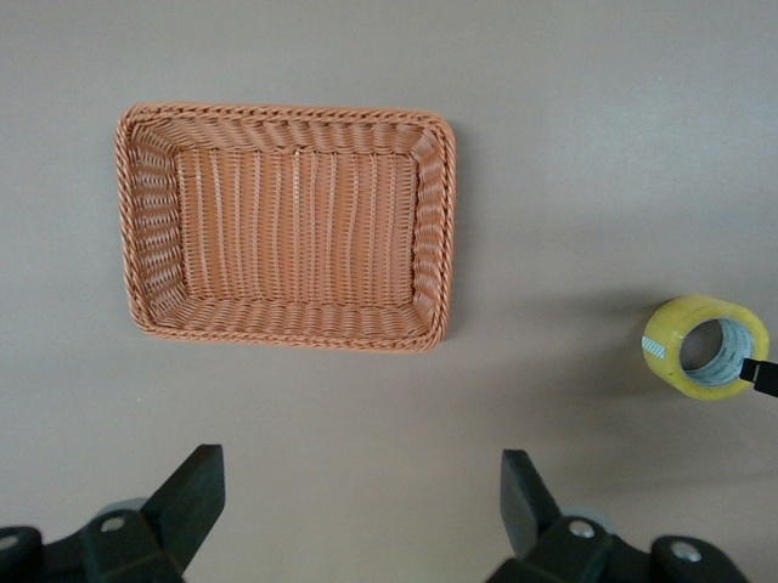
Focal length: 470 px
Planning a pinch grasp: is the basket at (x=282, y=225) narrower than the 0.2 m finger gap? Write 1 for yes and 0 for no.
0
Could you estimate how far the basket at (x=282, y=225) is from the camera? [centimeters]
54.1 cm.
